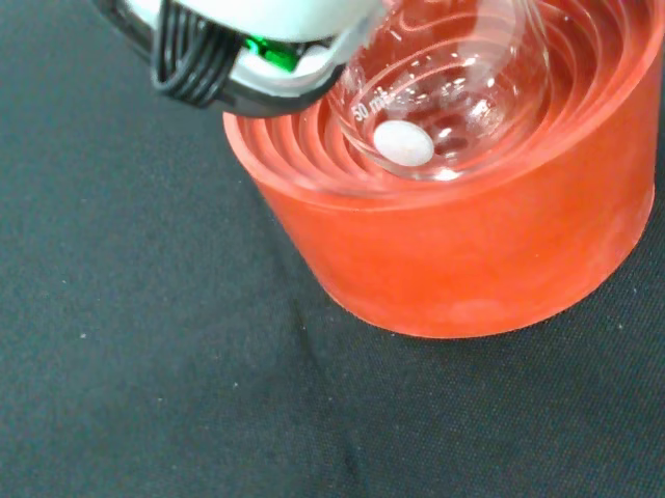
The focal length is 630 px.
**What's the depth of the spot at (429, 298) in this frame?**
Approximately 13.7 cm

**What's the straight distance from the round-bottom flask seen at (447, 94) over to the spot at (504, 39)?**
Approximately 1.6 cm

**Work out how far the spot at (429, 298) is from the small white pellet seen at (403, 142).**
Approximately 3.5 cm

